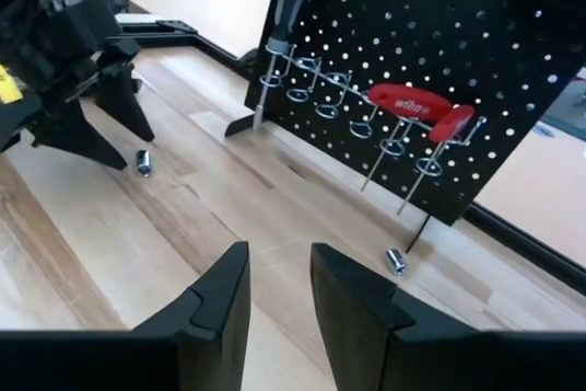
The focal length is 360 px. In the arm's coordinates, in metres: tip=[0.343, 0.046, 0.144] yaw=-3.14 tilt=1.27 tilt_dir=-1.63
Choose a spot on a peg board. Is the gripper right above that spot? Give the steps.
Peg board: pixel (442, 66)
Going straight down, the gripper lands: below the picture
Gap right in the picture ≈ 0.174 m
Gap up in the picture ≈ 0.270 m
Picture right, in the arm's axes = (cos(yaw), sin(yaw)) = (cos(-3.14), sin(-3.14)) = (-1.000, -0.002)
Picture up, in the arm's axes = (-sin(yaw), cos(yaw)) = (0.002, -1.000)
Move = gap right · picture right + gap up · picture up = 0.174 · (-1.000, -0.002) + 0.270 · (0.002, -1.000) = (-0.173, -0.270) m
New position = tip + move = (0.343, 0.046) + (-0.173, -0.270) = (0.170, -0.224) m
Length of the move = √((-0.173)² + (-0.270)²) = 0.321 m
Lined up (within 0.02 m)? 0.321 ≥ 0.02, so no
